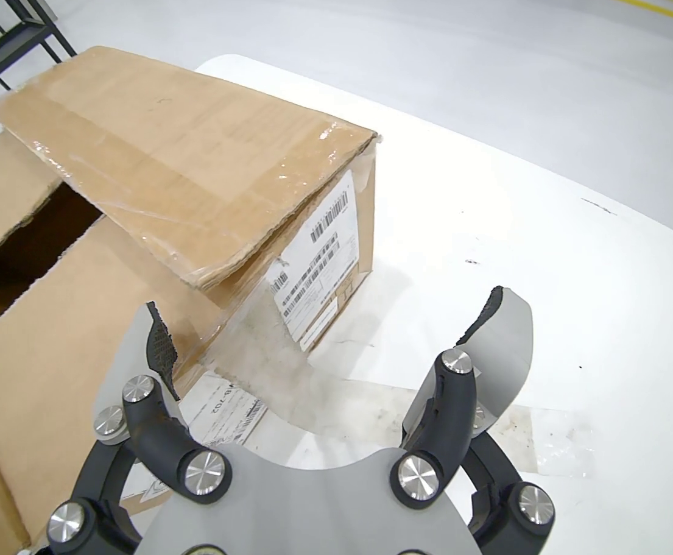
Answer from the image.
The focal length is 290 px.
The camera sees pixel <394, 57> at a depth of 1.59 m.
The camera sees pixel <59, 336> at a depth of 0.14 m.
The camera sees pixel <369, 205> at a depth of 0.20 m.
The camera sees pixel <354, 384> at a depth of 0.25 m.
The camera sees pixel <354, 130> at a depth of 0.15 m.
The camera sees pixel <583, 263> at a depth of 0.27 m.
